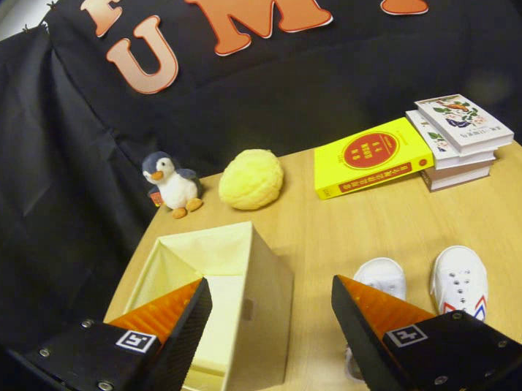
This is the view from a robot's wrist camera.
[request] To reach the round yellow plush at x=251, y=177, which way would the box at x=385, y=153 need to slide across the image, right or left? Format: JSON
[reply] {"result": "left"}
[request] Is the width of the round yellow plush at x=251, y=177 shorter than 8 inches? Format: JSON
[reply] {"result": true}
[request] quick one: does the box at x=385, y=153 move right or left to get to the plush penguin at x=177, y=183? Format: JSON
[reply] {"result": "left"}
